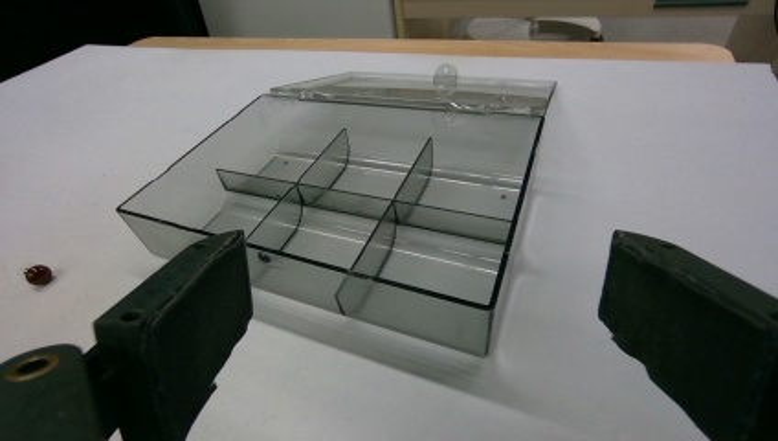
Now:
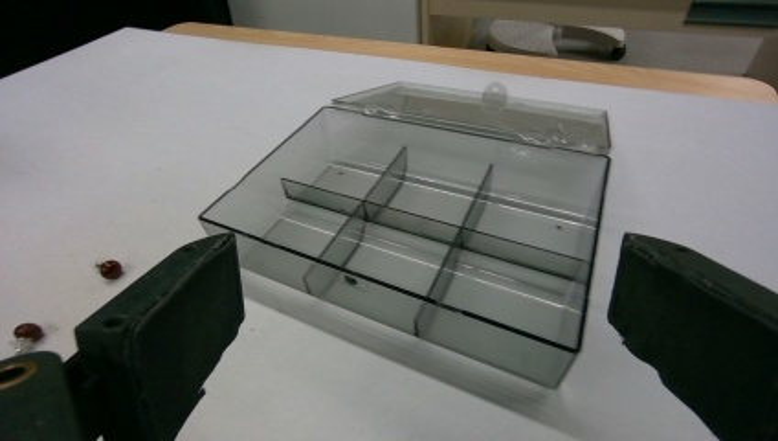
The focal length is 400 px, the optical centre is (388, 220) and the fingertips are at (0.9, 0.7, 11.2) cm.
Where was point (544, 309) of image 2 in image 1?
[481, 278]
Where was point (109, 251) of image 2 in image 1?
[39, 256]
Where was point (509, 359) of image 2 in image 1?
[438, 330]
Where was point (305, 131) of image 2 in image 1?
[240, 120]
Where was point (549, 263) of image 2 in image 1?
[484, 230]
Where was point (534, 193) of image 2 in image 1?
[477, 165]
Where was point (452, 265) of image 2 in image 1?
[389, 241]
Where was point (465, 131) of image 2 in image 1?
[398, 105]
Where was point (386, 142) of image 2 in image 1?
[328, 127]
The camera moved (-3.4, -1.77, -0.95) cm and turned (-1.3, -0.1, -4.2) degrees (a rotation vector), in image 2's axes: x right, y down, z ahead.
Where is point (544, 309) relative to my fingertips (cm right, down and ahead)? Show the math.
In image 1: (481, 278)
Lens distortion: small
With the camera's turn undone = (481, 278) rotated by (1.3, 0.1, 4.2) degrees = (477, 275)
Disparity in x = 477 - 544 = -67 px
Pixels from centre = 477 - 388 = 89 px
Depth = (focal length * move right - pixels from centre * move ahead) / disparity = (400 * (-3.4) - 89 * (-0.95)) / (-67) = (-1360 - (-84.55)) / (-67) = -1275.45 / (-67) = 19.0 cm
Right of the camera = (x - centre x) * depth / focal length = (544 - 388) * 19.0 / 400 = 7.4 cm
Down from the camera = (y - centre y) * depth / focal length = (309 - 220) * 19.0 / 400 = 4.2 cm
Offset = (right, down, depth) - fingertips = (7.4, 4.2, 19.0) - (0.9, 0.7, 11.2) = (6.5, 3.5, 7.8) cm
If I closed now, would that point be between the fingertips? no
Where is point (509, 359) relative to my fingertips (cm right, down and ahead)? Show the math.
In image 1: (438, 330)
Lens distortion: small
With the camera's turn undone = (438, 330) rotated by (1.3, 0.1, 4.2) degrees = (431, 324)
Disparity in x = 431 - 509 = -78 px
Pixels from centre = 431 - 388 = 43 px
Depth = (focal length * move right - pixels from centre * move ahead) / disparity = (400 * (-3.4) - 43 * (-0.95)) / (-78) = (-1360 - (-40.85)) / (-78) = -1319.15 / (-78) = 16.9 cm
Right of the camera = (x - centre x) * depth / focal length = (509 - 388) * 16.9 / 400 = 5.1 cm
Down from the camera = (y - centre y) * depth / focal length = (359 - 220) * 16.9 / 400 = 5.9 cm
Offset = (right, down, depth) - fingertips = (5.1, 5.9, 16.9) - (0.9, 0.7, 11.2) = (4.2, 5.2, 5.7) cm
If I closed now, would that point be between the fingertips? no
